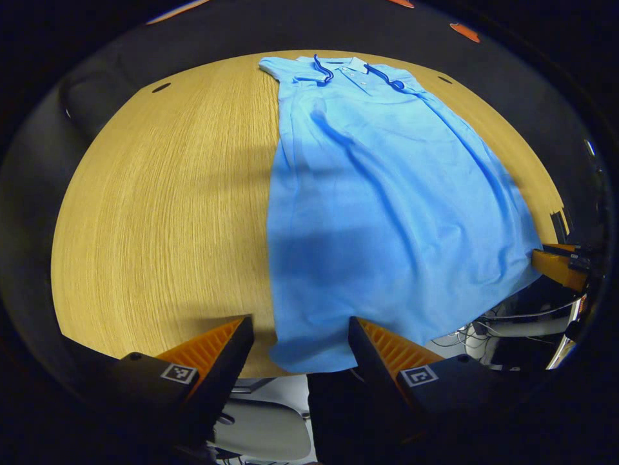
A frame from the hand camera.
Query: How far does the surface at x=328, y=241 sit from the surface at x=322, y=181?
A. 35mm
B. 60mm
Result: B.
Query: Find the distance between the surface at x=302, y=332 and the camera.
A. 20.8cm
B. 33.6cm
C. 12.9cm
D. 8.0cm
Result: C.
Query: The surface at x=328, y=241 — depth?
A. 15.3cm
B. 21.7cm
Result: A.
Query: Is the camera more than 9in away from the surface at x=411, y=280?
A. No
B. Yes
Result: A.
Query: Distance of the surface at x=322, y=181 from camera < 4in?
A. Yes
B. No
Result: B.
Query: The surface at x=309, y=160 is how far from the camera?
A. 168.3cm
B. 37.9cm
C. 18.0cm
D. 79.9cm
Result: C.
